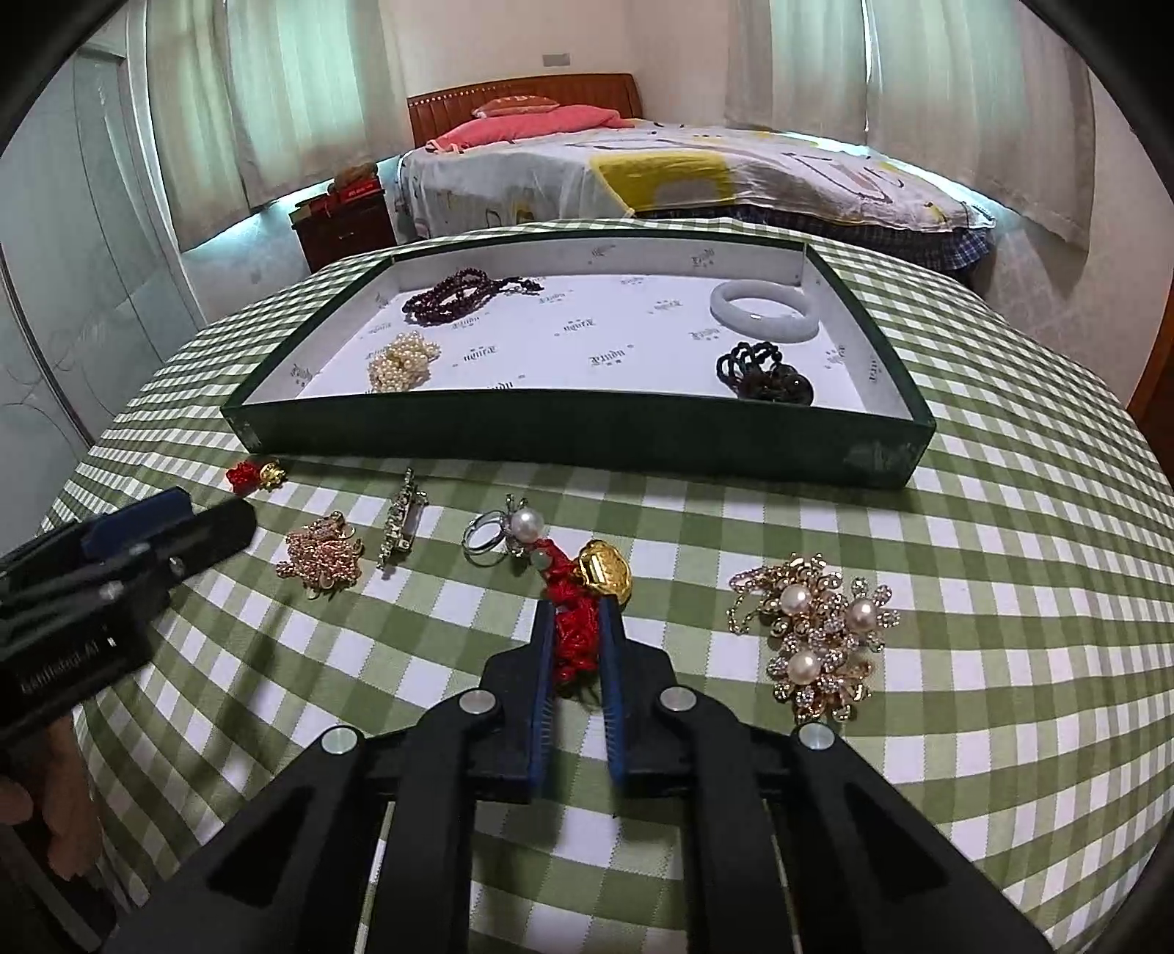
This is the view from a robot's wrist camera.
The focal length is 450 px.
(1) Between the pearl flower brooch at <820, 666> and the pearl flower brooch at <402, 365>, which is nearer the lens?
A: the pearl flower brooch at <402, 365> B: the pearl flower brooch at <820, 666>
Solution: B
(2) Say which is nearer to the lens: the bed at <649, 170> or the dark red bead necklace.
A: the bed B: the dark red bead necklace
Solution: B
